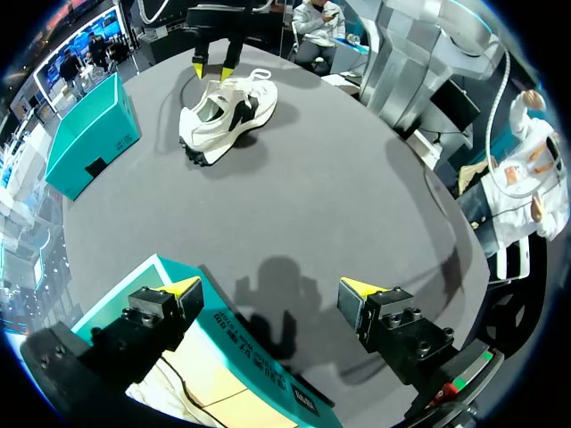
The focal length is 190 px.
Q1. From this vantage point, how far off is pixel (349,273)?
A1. 11.9 inches

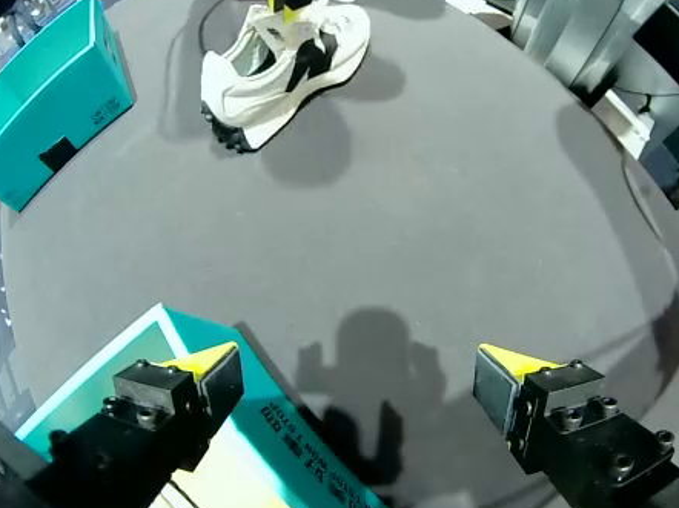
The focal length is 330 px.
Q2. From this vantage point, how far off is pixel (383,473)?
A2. 10.1 inches

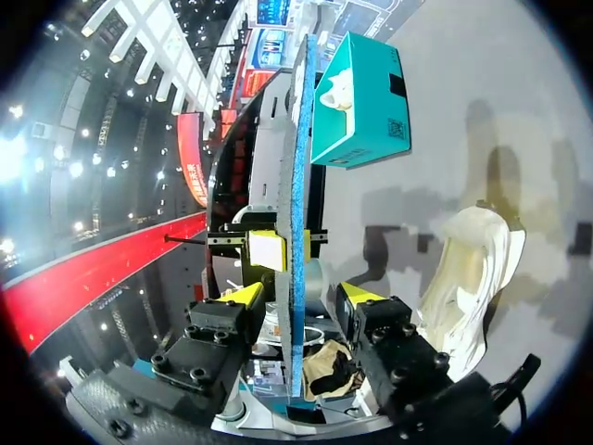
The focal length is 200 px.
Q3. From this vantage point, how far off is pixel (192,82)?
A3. 187.8 inches

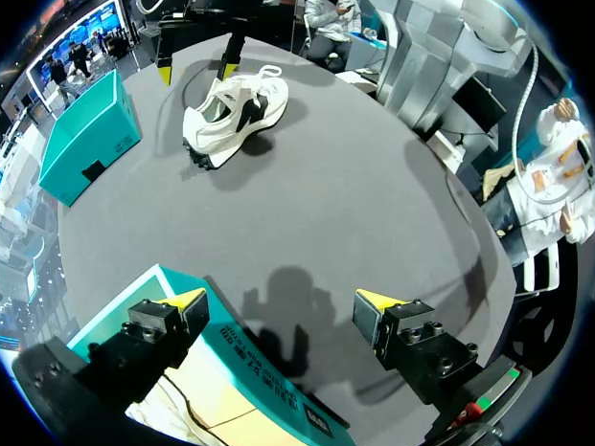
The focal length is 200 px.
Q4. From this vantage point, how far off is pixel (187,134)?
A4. 11.4 inches

